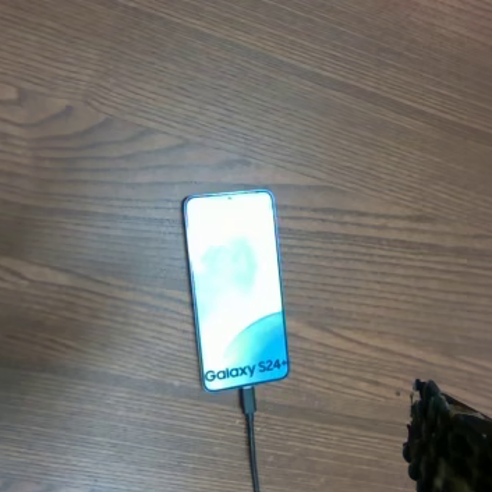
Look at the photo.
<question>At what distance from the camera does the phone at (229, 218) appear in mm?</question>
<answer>361 mm</answer>
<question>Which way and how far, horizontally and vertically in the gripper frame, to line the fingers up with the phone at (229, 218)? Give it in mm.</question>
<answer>right 23 mm and down 63 mm</answer>
